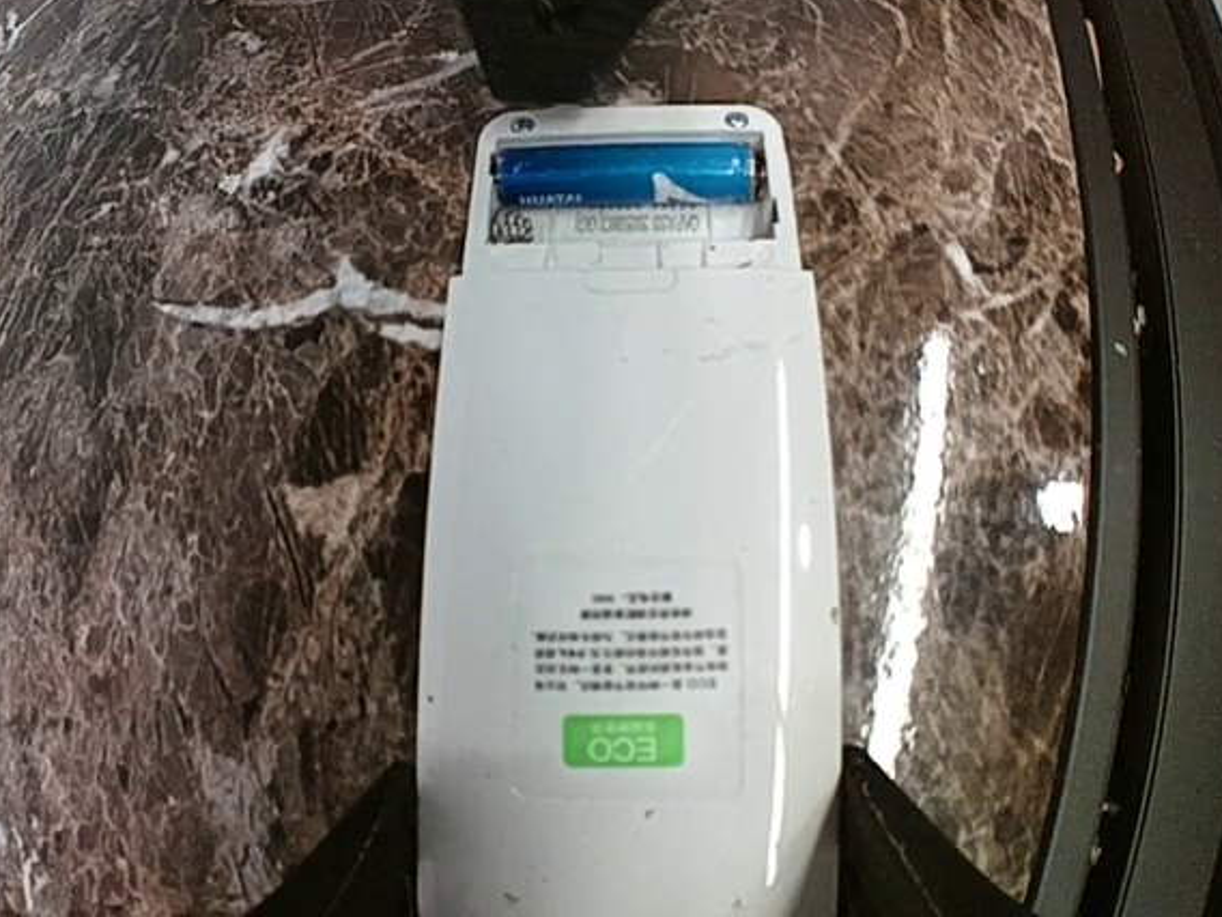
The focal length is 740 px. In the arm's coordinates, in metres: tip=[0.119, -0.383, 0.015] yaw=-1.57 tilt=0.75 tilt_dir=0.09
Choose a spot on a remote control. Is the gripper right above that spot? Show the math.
Remote control: pixel (624, 597)
Spot straight below the gripper: (627, 794)
Error right in the picture: about 0.001 m
Error up in the picture: about 0.027 m
Picture right, in the arm's axes = (cos(yaw), sin(yaw)) = (cos(-1.57), sin(-1.57)) = (0.001, -1.000)
Picture up, in the arm's axes = (-sin(yaw), cos(yaw)) = (1.000, 0.001)
Move = error right * picture right + error up * picture up = 0.001 * (0.001, -1.000) + 0.027 * (1.000, 0.001) = (0.027, -0.001) m
New position = tip + move = (0.119, -0.383) + (0.027, -0.001) = (0.146, -0.384) m
Distance to move = sqrt(0.027^2 + (-0.001)^2) = 0.027 m
Lined up (within 0.02 m)? 0.027 >= 0.02, so no
